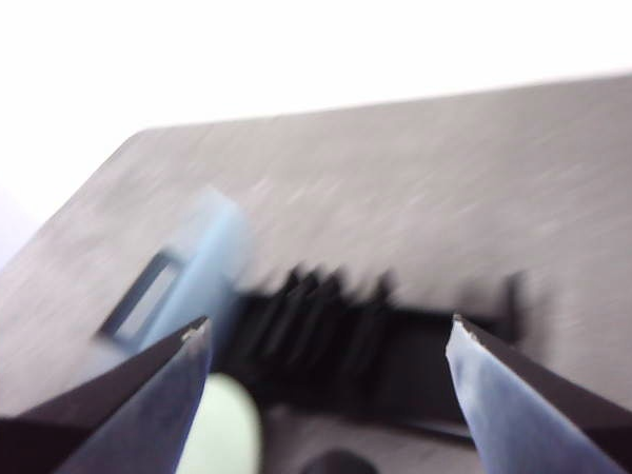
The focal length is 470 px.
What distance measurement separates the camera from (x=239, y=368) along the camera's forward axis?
1.606 ft

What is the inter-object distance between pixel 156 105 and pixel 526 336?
0.85m

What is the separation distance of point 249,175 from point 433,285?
1.271ft

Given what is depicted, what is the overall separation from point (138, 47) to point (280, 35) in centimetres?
30.5

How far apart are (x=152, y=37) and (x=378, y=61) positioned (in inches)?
16.74

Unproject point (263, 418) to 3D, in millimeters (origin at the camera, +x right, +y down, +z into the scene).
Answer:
(-49, 173, 456)

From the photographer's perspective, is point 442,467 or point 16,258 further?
point 16,258

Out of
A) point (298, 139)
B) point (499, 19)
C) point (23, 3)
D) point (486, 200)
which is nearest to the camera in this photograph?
point (486, 200)

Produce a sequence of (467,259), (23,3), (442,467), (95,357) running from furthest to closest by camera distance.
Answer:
(23,3), (95,357), (467,259), (442,467)

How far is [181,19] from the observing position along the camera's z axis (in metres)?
0.82

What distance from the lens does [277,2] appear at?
2.410ft

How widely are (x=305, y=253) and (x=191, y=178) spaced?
32.5 centimetres

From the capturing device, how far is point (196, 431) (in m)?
0.47

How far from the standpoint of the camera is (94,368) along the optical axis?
58.3 cm

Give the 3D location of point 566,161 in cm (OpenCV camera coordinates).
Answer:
(28.9, -8.7, 54.1)

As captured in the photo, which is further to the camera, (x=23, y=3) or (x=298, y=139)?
(x=23, y=3)

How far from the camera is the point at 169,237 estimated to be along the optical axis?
72.1 centimetres

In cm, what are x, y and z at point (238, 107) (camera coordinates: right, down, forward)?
(-14.8, -24.8, 91.6)

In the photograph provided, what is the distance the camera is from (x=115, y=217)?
32.11 inches

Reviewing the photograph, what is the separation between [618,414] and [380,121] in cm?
68.9

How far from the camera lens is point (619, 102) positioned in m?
0.57

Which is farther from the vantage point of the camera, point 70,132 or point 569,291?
point 70,132

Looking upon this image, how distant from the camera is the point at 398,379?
0.42 m
